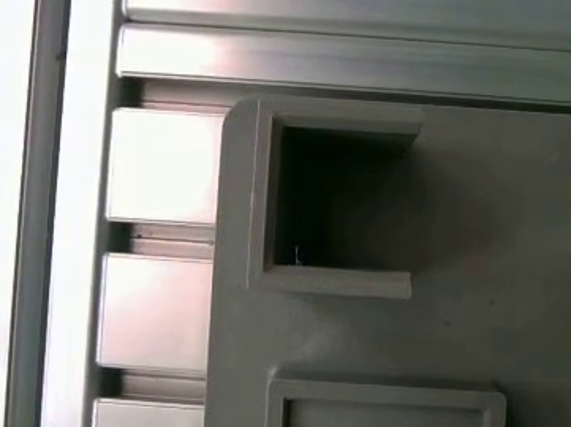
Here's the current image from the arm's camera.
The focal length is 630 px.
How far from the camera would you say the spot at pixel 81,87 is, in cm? ~17.9 centimetres.
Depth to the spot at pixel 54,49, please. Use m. ~0.183 metres.
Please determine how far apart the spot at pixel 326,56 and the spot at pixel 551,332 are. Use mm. ~96 millimetres.
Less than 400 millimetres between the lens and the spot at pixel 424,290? Yes.
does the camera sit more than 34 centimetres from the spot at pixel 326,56 No.
